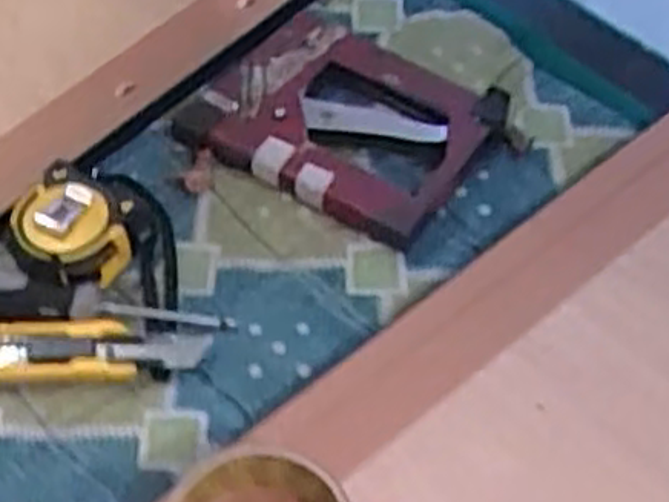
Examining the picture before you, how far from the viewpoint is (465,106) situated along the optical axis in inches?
25.02

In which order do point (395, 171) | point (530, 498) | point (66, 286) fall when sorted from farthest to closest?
point (395, 171), point (66, 286), point (530, 498)

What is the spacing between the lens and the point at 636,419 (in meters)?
0.533

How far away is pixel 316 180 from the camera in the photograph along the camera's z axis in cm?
60.5

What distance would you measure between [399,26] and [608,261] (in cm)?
22.5

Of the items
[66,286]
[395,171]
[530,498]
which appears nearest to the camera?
[530,498]

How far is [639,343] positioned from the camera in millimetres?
561

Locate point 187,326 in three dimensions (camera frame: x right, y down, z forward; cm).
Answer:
(-7.9, 4.1, 56.6)

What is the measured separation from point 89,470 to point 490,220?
26.3 cm

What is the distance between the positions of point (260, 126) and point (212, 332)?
5.52 inches

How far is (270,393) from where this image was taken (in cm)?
55.0

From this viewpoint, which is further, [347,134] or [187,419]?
[347,134]

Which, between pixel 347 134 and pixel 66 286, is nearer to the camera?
pixel 66 286

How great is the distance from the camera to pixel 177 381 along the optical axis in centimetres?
54.7

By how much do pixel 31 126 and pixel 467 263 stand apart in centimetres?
27.4

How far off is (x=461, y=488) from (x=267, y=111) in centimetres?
25.8

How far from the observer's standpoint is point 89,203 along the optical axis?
1.899ft

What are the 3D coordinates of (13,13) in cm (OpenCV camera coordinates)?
(-20.6, -15.2, 66.7)

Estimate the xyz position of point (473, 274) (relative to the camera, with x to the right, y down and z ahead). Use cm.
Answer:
(7.6, 1.3, 58.1)

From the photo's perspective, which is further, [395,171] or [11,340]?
[395,171]

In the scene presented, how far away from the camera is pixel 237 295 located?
0.579 metres

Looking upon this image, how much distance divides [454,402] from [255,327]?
0.114 meters

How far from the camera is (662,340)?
0.562 meters
